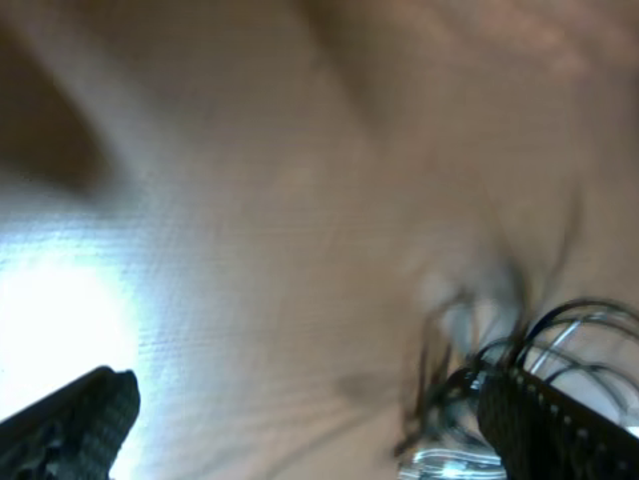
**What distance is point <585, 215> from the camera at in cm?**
25.7 cm

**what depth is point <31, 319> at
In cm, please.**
12.6 cm

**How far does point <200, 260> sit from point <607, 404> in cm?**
44.4 cm

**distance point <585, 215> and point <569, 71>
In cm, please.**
9.5 cm

